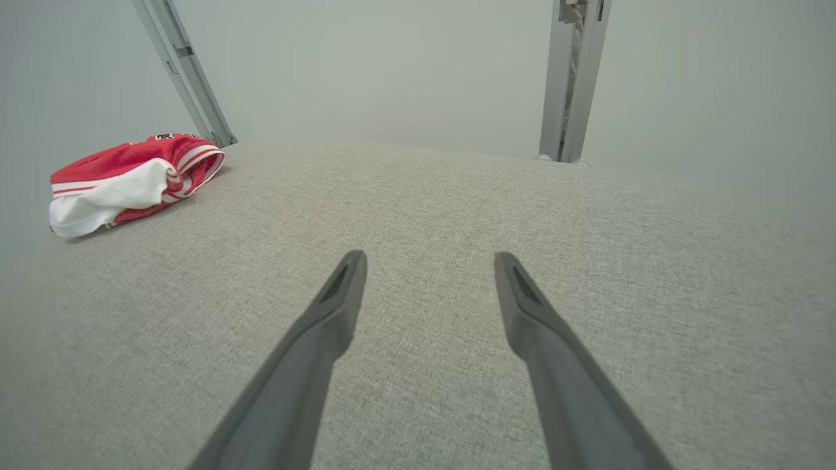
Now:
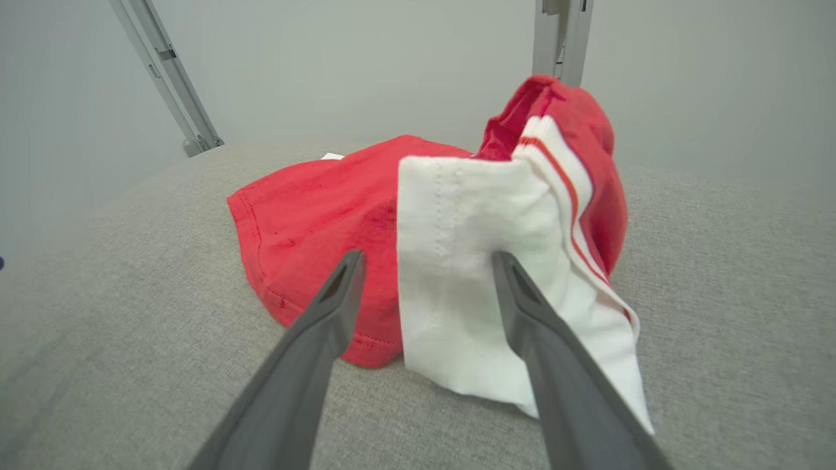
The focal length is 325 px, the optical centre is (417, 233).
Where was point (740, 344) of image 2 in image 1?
[753, 342]
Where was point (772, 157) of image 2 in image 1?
[782, 168]
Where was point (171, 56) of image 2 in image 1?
[188, 53]
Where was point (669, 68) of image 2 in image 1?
[682, 78]
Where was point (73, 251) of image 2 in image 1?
[100, 240]
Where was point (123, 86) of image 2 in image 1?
[141, 81]
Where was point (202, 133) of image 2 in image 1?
[216, 130]
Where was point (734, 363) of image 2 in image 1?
[748, 358]
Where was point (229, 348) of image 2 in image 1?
[264, 335]
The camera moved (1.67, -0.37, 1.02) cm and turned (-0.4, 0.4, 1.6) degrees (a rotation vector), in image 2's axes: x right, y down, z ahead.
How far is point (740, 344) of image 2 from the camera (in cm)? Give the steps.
In image 1: (753, 342)
Lens distortion: too large to triangulate
Estimated depth: about 14.7 cm
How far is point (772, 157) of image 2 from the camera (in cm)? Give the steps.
In image 1: (782, 168)
Lens distortion: too large to triangulate
Estimated depth: about 45.4 cm
